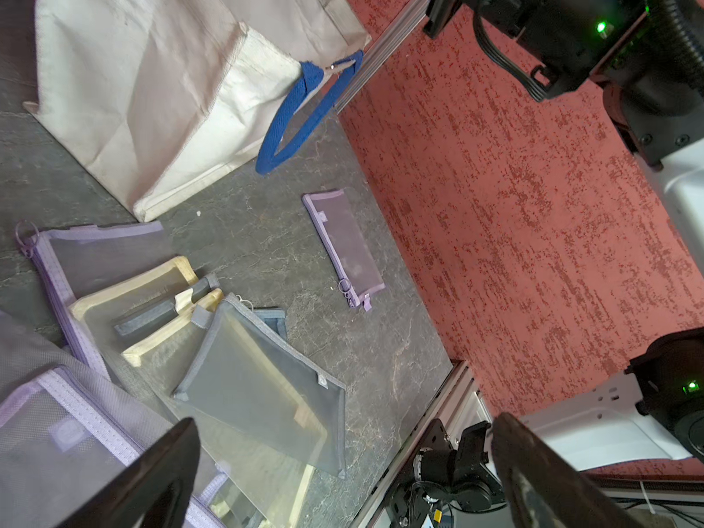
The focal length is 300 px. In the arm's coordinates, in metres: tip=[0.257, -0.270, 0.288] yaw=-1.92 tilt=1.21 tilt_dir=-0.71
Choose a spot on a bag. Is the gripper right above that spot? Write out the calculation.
Bag: at (166, 79)
Going straight down, the gripper lands at: (134, 460)
Error right in the image ≈ -0.098 m, after correcting for the viewing angle (in raw pixels, the point is right of the landing spot)
Error up in the image ≈ 0.252 m
Image right, in the arm's axes = (cos(yaw), sin(yaw)) = (cos(-1.92), sin(-1.92)) = (-0.342, -0.940)
Image up, in the arm's axes = (-sin(yaw), cos(yaw)) = (0.940, -0.342)
Move = error right × image right + error up × image up = -0.098 × (-0.342, -0.940) + 0.252 × (0.940, -0.342) = (0.270, 0.006) m
New position = tip + move = (0.257, -0.270) + (0.270, 0.006) = (0.527, -0.264) m
Length of the move = √(0.270² + 0.006²) = 0.270 m
Lined up (within 0.02 m)? 0.270 ≥ 0.02, so no
